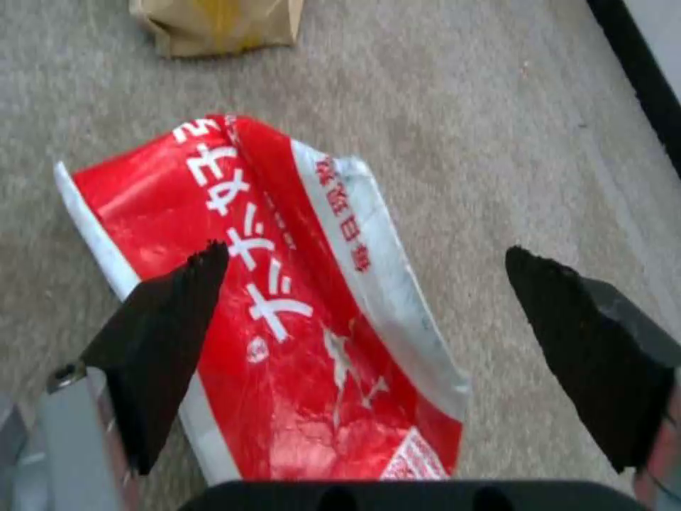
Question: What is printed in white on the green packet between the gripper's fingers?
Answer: The packet is red rather than green, and it bears large white Japanese characters.

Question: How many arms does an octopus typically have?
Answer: Eight arms.

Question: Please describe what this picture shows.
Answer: A gripper with black fingers is positioned above a crumpled packet bearing Japanese text, which lies on a greyish-beige surface with part of a brown item visible at the top edge.

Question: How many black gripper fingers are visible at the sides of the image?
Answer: Two black gripper fingers are visible.

Question: Do you think the red-and-white packet at pixel (233,213) or the gold-brown wrapper at pixel (213,24) is closer to the camera?
Answer: I'd say the red-and-white packet.

